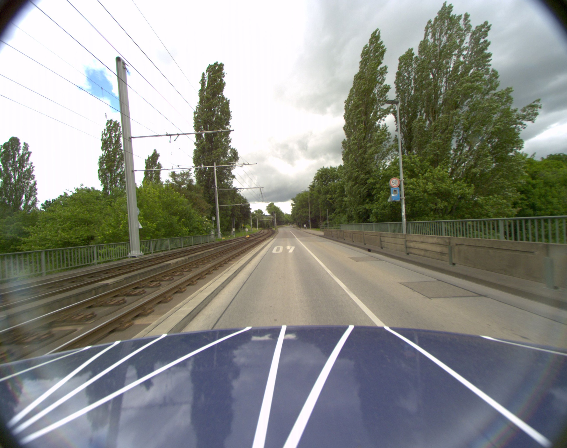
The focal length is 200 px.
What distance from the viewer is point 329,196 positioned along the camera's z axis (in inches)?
1497

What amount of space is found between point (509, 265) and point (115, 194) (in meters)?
46.3

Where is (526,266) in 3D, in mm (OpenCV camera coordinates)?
(4700, 792, 3873)

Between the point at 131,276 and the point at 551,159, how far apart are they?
72472 mm

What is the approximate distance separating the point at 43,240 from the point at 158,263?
1810cm

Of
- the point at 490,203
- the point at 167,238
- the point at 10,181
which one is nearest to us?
the point at 167,238

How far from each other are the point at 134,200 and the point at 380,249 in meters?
14.2

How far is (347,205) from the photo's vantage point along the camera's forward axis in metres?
34.1

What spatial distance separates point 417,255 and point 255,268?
19.8 feet

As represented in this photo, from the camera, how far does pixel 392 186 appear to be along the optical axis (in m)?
11.8

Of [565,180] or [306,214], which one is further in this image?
[306,214]

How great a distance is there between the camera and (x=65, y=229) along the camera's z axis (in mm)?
19580

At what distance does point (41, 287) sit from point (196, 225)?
1710cm

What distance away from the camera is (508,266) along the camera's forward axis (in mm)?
4180

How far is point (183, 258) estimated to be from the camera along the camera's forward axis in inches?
455

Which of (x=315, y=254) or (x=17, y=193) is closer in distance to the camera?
(x=315, y=254)

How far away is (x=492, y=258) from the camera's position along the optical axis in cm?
450

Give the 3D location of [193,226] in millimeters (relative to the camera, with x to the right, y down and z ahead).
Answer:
(-10165, 30, 22083)

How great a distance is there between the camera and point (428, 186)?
19467 millimetres

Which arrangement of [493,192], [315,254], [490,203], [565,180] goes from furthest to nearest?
[565,180] → [493,192] → [490,203] → [315,254]

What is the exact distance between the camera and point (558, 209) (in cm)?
2568

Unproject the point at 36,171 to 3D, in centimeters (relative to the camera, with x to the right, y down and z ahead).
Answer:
(-5677, -1258, 4564)
